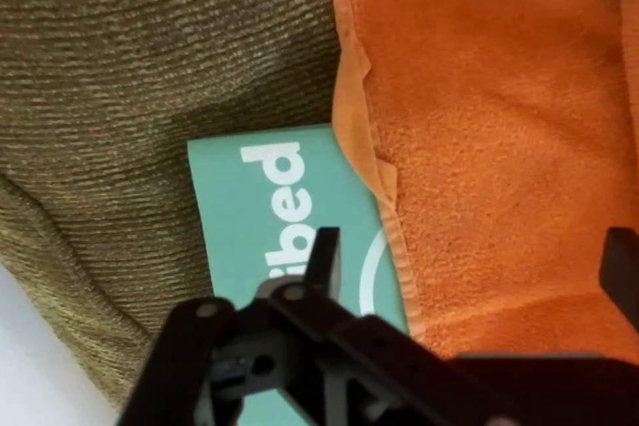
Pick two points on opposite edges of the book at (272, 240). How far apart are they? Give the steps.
Physical size ≈ 7.9 cm
Edge pixels: (207, 253), (380, 221)
Apparent size = √((380 − 207)² + (253 − 221)²) = 176 px
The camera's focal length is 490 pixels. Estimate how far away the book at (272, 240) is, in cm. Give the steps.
Depth = focal length × physical size ÷ apparent size = 490 × 7.9 ÷ 176 = 22.0 cm
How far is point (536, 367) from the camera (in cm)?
9.3
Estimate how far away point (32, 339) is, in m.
0.319
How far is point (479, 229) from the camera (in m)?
0.220
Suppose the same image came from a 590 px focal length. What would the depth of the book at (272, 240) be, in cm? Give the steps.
Depth = focal length × physical size ÷ apparent size = 590 × 7.9 ÷ 176 = 26.5 cm
